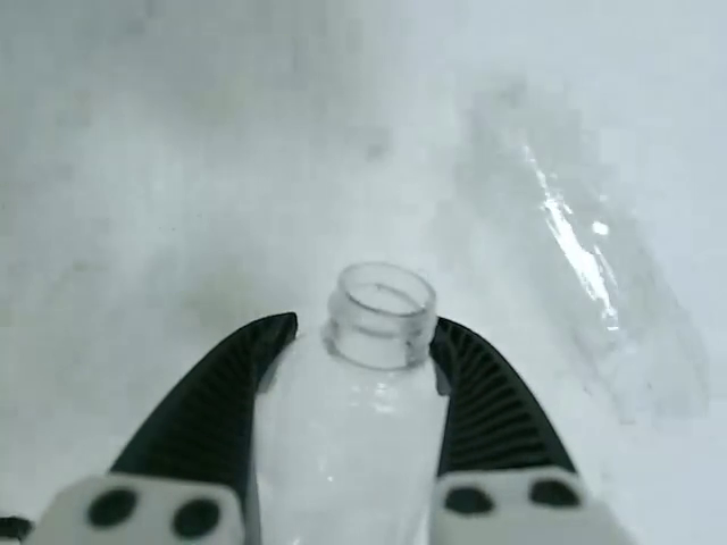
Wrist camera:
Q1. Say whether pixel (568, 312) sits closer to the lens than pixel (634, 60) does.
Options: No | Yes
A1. No

